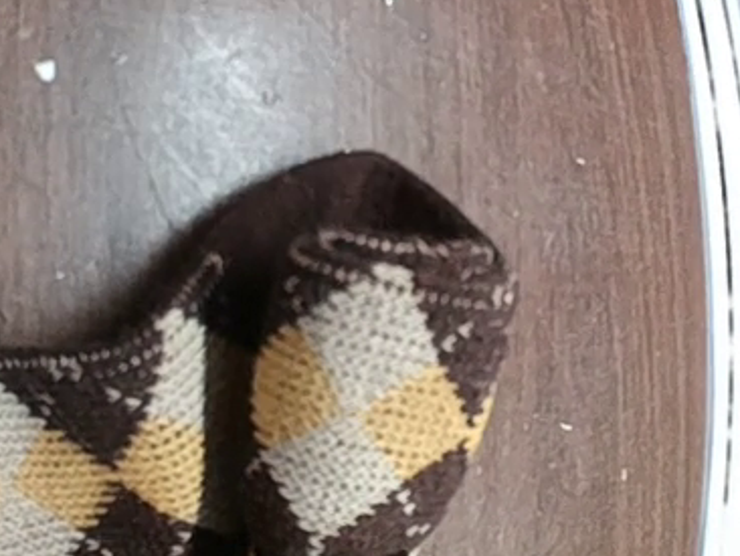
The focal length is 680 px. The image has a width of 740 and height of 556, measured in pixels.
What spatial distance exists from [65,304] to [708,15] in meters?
0.244

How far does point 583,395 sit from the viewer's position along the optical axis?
160 mm

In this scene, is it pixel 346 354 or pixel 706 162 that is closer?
pixel 346 354

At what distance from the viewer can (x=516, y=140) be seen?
0.482ft

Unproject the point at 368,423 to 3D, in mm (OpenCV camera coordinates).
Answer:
(0, 17, 77)

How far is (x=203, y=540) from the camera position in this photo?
0.087m

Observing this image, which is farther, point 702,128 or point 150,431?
point 702,128

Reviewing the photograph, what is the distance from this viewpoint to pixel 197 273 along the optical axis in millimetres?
89

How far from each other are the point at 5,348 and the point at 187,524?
34mm

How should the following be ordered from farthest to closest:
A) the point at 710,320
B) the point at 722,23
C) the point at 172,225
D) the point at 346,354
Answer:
the point at 722,23
the point at 710,320
the point at 172,225
the point at 346,354

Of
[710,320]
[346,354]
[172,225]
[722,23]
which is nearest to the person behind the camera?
[346,354]

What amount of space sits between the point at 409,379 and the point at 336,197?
0.129ft

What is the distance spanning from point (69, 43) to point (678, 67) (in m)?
0.191

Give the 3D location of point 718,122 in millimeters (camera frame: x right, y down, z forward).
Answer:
(128, -54, 222)

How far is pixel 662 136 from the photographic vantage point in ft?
0.632

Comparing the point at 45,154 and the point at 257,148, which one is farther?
the point at 257,148

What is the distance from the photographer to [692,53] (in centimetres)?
21.3

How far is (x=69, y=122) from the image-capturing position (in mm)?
88

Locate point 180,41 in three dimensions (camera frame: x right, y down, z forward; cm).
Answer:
(-2.9, -3.7, 9.9)

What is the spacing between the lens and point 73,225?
3.48 inches

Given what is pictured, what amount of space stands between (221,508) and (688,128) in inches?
7.46

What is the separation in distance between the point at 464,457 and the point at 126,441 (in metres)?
0.043

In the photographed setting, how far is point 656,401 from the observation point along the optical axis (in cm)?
18.4
